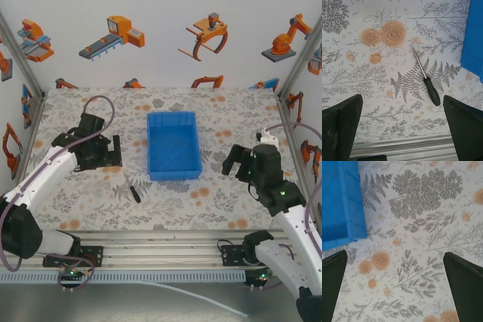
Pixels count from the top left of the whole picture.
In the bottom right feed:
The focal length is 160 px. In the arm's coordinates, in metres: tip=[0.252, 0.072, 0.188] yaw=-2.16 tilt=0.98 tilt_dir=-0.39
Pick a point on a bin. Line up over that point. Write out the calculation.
Bin: at (354, 191)
Going straight down, the gripper lands at: (420, 251)
Offset right in the image ≈ -0.127 m
Offset up in the image ≈ 0.120 m
Image right, in the arm's axes = (cos(yaw), sin(yaw)) = (cos(-2.16), sin(-2.16)) = (-0.556, -0.831)
Image up, in the arm's axes = (-sin(yaw), cos(yaw)) = (0.831, -0.556)
Move = offset right × image right + offset up × image up = -0.127 × (-0.556, -0.831) + 0.120 × (0.831, -0.556) = (0.170, 0.039) m
Target = tip + move = (0.252, 0.072) + (0.170, 0.039) = (0.422, 0.111) m
Length of the move = √(0.170² + 0.039²) = 0.174 m
Lined up before moving (within 0.02 m)? 0.174 ≥ 0.02, so no
